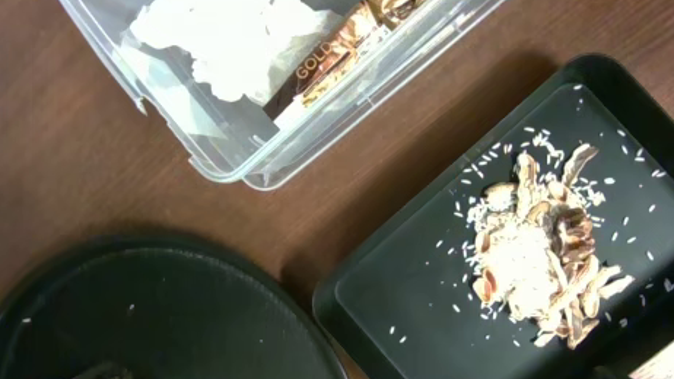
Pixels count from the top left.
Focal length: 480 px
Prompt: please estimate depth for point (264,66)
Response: That's 36.4 centimetres.

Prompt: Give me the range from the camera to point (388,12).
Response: Close to 34.5 centimetres.

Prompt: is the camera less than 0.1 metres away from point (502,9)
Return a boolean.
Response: false

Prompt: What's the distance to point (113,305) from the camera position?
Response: 41.4 centimetres from the camera.

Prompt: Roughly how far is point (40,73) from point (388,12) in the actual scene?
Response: They're about 31.7 centimetres apart.

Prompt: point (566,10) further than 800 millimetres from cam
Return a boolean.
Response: false

